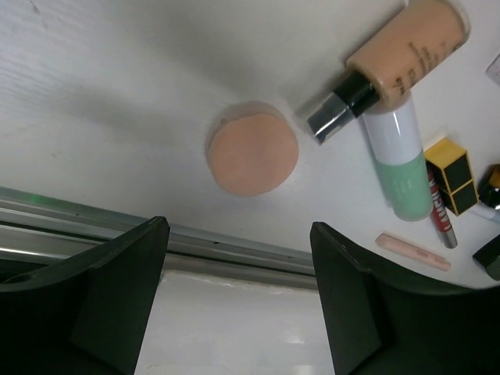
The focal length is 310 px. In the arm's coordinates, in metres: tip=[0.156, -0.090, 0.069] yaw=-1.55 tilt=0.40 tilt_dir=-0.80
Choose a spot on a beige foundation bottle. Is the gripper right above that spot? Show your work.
Beige foundation bottle: pixel (430, 29)
Going straight down, the gripper lands at: (213, 164)
Offset right in the image ≈ 0.111 m
Offset up in the image ≈ 0.078 m
Image right, in the arm's axes = (cos(yaw), sin(yaw)) = (cos(-1.55), sin(-1.55)) = (0.021, -1.000)
Image up, in the arm's axes = (-sin(yaw), cos(yaw)) = (1.000, 0.021)
Move = offset right × image right + offset up × image up = 0.111 × (0.021, -1.000) + 0.078 × (1.000, 0.021) = (0.080, -0.109) m
Goal = tip + move = (0.156, -0.090) + (0.080, -0.109) = (0.236, -0.199) m
Length of the move = √(0.080² + (-0.109)²) = 0.135 m
Lined up (within 0.02 m)? 0.135 ≥ 0.02, so no
